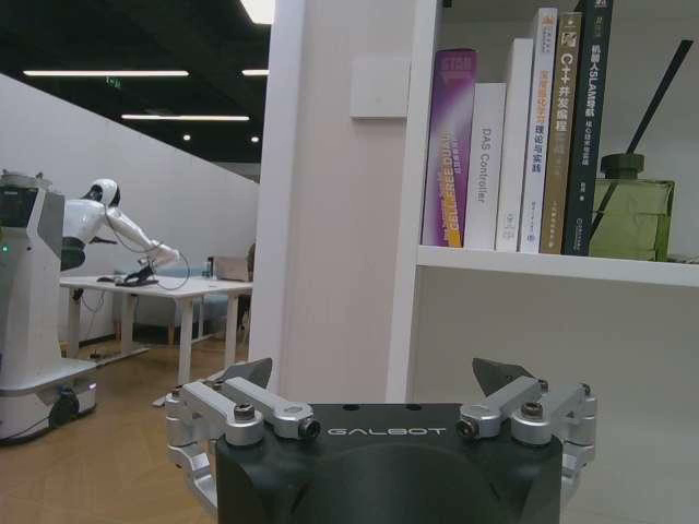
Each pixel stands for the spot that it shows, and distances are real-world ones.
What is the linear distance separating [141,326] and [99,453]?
244.3 centimetres

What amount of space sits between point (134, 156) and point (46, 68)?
319.3 cm

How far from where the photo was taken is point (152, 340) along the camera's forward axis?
4344 mm

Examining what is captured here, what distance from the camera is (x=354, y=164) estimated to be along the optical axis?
0.649 m

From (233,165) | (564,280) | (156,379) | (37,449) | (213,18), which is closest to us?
(564,280)

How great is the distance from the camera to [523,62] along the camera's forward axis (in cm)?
41.3

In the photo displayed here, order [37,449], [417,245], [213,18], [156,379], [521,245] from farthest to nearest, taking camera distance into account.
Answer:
[213,18] → [156,379] → [37,449] → [521,245] → [417,245]

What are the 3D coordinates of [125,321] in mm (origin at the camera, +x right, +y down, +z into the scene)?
(-1871, 460, 3591)

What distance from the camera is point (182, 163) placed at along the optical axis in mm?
4944

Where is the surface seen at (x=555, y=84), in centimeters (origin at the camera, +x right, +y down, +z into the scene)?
(20.0, -17.6, 40.8)

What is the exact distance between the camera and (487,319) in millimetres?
602

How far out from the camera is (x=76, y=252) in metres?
2.383

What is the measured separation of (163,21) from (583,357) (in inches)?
214.18

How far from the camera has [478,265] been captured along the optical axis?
1.244 feet

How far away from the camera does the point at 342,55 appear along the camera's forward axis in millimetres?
649

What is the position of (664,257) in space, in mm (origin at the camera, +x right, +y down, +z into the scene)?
(334, -10, 445)

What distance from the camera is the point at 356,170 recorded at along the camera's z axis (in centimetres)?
64.9

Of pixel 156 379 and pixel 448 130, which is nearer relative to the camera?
pixel 448 130

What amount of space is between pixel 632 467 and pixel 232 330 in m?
3.052

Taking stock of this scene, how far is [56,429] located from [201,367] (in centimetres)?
131.3

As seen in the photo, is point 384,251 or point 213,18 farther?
point 213,18

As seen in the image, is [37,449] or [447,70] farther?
[37,449]

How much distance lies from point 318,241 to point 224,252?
17.349 feet
